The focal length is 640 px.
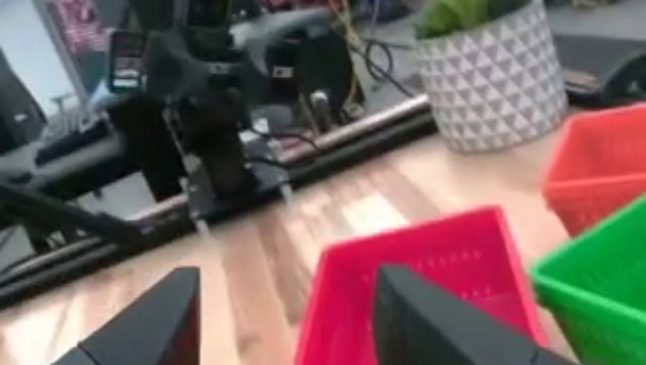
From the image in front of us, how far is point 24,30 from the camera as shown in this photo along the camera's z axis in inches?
130.27

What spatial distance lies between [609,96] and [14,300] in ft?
2.256

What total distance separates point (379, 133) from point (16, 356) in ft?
1.586

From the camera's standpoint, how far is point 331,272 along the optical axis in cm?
42.0

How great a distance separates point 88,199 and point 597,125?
785 mm

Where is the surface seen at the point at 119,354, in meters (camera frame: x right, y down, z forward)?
(-0.023, 0.019, 0.069)

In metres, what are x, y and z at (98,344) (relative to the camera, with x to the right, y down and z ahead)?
(-0.026, 0.019, 0.071)

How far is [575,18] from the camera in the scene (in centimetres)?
348.8

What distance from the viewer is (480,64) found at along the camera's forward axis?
0.658 meters

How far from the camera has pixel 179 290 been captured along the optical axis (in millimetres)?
90

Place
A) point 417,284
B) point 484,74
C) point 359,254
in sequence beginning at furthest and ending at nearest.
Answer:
1. point 484,74
2. point 359,254
3. point 417,284

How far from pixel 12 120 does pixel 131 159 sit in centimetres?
71.2

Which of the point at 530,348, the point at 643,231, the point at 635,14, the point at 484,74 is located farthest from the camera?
the point at 635,14

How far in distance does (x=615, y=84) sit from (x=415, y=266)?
0.375 meters

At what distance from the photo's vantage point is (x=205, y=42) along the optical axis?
59.6 centimetres

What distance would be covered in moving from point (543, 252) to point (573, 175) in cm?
5.8

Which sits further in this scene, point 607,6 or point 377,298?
point 607,6

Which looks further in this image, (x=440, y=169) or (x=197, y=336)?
(x=440, y=169)

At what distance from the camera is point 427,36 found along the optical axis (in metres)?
0.689

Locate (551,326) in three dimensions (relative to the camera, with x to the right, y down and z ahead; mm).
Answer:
(131, 84, 399)

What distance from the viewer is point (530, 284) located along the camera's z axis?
0.333 meters

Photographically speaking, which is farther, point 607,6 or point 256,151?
point 607,6

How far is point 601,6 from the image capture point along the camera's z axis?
3.516 meters
